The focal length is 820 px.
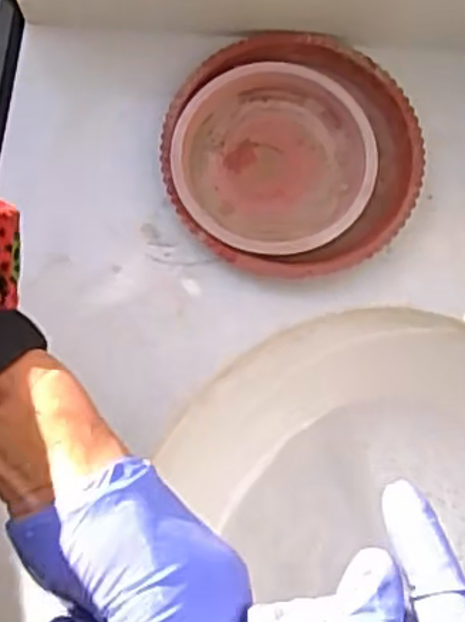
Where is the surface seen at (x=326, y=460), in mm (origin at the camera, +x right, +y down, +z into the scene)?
(73, 112, 660)

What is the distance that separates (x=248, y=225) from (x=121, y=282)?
0.092 meters

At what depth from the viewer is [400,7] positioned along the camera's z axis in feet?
1.731

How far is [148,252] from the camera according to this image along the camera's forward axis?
550 millimetres

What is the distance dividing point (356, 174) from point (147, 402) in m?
0.204

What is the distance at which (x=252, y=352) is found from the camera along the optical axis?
53.7 cm

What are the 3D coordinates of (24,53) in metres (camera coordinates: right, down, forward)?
(-0.151, -0.188, 0.581)

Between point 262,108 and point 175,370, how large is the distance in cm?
19.0

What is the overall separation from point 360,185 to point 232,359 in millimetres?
145

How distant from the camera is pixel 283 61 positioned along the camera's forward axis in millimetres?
556

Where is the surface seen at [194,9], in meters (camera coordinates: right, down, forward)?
(-0.026, -0.208, 0.547)

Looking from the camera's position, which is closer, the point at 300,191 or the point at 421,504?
the point at 421,504

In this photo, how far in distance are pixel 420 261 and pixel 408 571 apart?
27.5 centimetres

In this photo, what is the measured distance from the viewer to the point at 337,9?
538 millimetres

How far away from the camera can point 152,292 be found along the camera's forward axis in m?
0.545

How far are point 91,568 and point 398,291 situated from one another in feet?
0.981

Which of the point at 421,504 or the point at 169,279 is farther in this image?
the point at 169,279

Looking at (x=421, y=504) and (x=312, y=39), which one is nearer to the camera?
(x=421, y=504)

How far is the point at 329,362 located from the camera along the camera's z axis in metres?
0.623

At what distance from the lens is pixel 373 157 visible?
1.818ft

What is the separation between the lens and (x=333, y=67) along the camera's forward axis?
1.838 feet
